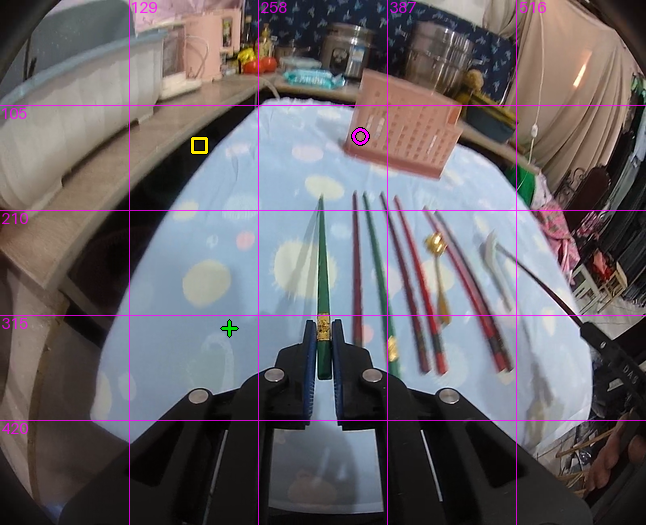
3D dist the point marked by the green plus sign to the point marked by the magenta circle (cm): 33
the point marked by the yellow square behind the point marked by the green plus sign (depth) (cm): 33
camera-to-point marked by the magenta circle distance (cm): 35
